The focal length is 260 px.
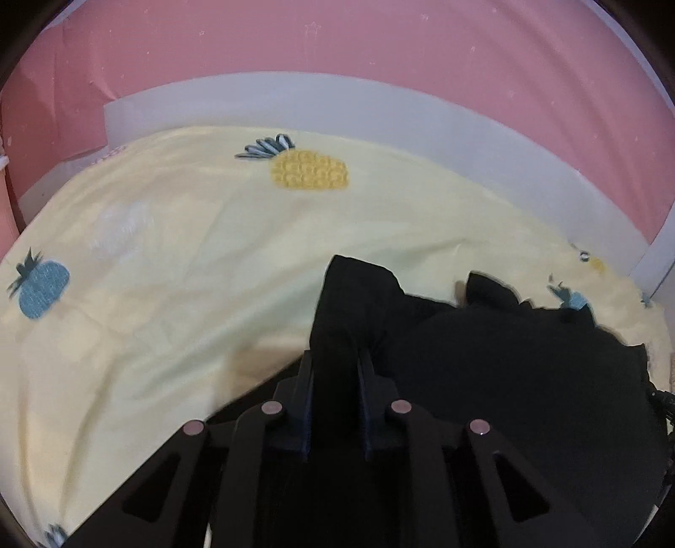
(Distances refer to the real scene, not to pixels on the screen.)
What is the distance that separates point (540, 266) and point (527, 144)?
0.793ft

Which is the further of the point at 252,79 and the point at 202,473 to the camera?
the point at 252,79

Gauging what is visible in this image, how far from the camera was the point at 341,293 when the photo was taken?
137 mm

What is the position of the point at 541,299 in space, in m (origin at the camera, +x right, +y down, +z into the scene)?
(0.299, 0.014, 0.285)

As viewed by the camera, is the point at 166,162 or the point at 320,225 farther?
the point at 166,162

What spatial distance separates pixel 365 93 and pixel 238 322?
0.410m

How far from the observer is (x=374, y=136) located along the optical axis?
1.318 feet

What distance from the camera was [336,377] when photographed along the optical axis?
10.5cm

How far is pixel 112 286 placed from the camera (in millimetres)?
188

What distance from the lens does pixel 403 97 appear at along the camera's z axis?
0.341 m

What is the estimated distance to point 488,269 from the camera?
0.953 feet

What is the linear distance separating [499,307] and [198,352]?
25.8cm

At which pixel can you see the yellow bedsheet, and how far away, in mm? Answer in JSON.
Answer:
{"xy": [168, 252], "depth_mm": 227}

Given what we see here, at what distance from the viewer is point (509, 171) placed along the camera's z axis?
1.264ft

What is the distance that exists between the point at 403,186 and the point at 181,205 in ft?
1.013

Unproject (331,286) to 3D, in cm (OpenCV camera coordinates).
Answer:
(-0.1, -0.2, 13.9)

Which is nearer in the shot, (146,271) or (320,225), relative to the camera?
(146,271)

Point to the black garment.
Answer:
(506, 358)

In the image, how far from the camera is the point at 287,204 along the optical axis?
0.295 meters

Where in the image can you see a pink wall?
(337,38)
